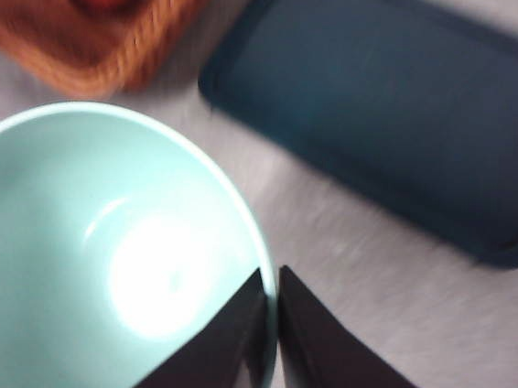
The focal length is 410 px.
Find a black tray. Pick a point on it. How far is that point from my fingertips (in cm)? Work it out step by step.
Where the fingertips would meet: at (274, 280), depth ≈ 12.3 cm
Black tray: at (392, 111), depth ≈ 29.8 cm
Forward = object depth - fingertip depth = 29.8 - 12.3 = 17.5 cm
Right of the fingertips ≈ 8.7 cm
Down from the fingertips ≈ -8.1 cm
Straight-line distance = √(forward² + right² + down²) = √(17.5² + 8.7² + (-8.1)²) = 21.2 cm
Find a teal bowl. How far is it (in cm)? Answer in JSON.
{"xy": [109, 266], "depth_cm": 16.8}
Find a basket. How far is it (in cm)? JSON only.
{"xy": [127, 55], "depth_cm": 27.8}
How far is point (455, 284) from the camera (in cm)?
26.5
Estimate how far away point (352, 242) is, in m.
0.282
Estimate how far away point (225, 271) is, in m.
0.154
